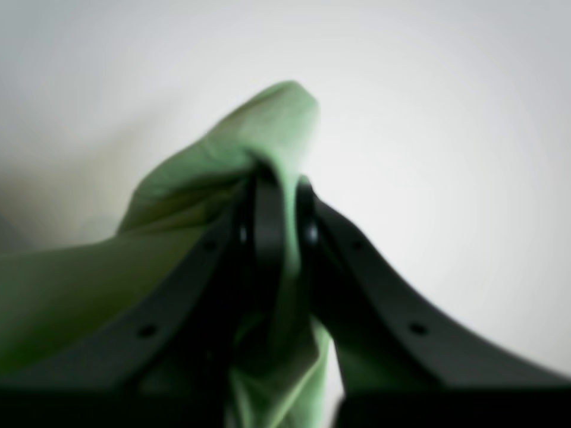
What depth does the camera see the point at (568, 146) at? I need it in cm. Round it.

I'd estimate 47 cm.

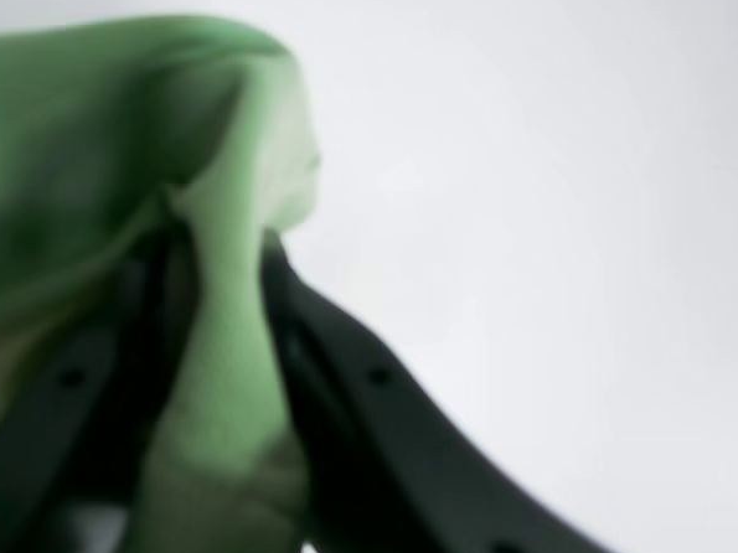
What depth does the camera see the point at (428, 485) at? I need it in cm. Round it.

I'd estimate 7 cm.

